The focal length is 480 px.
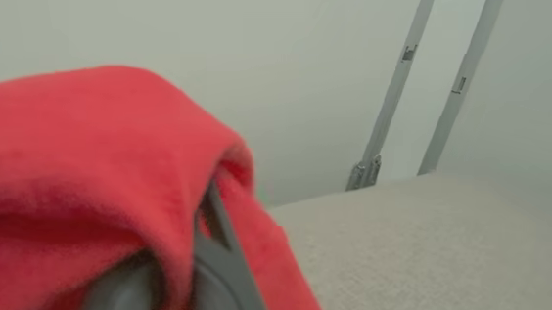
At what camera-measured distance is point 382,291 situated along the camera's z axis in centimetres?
43.9

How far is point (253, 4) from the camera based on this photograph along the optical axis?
73.0 cm

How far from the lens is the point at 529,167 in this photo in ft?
3.25

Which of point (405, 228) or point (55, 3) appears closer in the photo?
point (55, 3)

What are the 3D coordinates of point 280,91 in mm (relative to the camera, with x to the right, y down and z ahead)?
(5, -115, 877)

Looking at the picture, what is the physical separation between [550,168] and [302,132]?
17.51 inches

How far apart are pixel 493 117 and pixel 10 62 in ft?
2.93

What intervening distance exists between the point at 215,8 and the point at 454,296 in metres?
0.47

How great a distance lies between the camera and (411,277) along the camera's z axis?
0.48m

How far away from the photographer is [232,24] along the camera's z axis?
71.9cm

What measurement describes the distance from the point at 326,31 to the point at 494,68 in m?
0.35

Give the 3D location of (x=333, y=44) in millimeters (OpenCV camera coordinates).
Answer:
(102, -207, 927)

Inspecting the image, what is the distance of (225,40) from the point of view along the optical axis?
2.368 feet

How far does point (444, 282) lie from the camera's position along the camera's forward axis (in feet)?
1.58

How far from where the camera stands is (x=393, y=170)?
121.2 cm

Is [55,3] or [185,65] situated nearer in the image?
[55,3]

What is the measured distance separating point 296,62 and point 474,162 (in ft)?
1.47

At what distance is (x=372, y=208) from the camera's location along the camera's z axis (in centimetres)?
61.9

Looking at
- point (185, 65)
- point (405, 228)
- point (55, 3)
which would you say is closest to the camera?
point (55, 3)

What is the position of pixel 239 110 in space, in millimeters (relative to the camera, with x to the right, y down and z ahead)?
(-64, -76, 822)

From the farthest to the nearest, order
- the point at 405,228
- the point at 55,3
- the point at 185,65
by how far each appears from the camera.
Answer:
the point at 185,65, the point at 405,228, the point at 55,3

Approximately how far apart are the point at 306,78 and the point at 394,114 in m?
0.35
